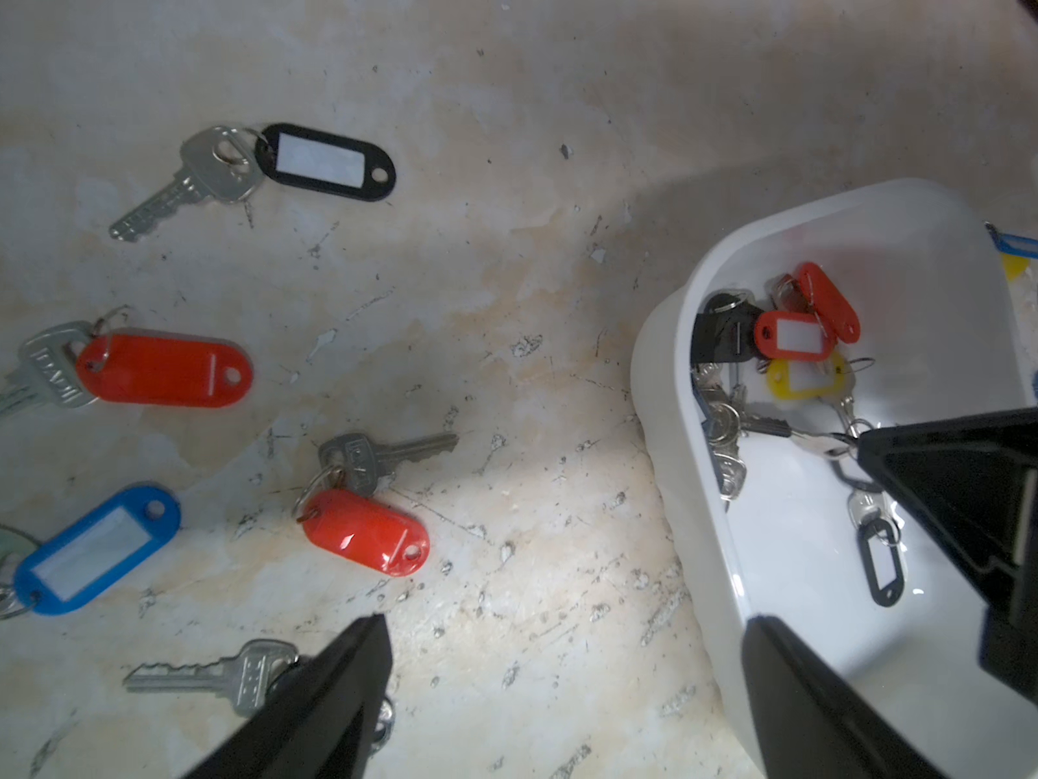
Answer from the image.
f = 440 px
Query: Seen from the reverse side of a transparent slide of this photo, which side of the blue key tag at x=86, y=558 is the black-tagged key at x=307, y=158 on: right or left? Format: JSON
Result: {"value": "left"}
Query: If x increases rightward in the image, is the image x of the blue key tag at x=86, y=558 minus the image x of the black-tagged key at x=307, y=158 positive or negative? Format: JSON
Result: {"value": "negative"}
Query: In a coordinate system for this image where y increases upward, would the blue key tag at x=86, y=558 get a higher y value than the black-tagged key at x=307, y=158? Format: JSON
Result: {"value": "no"}
